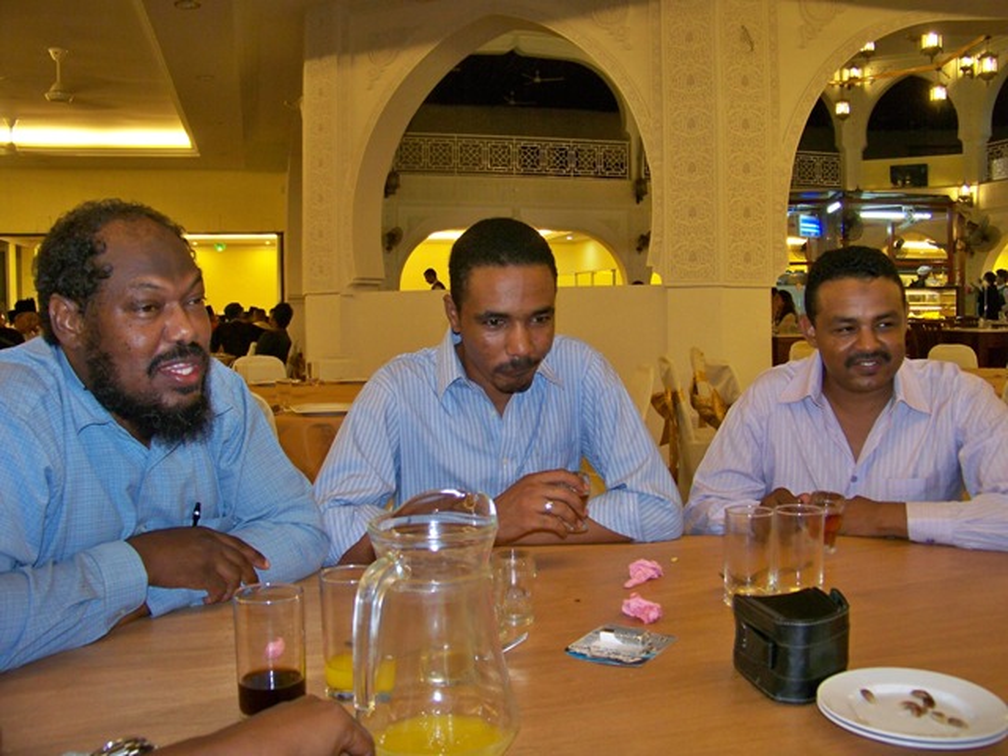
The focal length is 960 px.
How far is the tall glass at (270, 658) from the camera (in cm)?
89.9
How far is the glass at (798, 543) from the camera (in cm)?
125.5
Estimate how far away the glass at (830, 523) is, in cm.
147.8
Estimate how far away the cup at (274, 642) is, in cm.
89.9
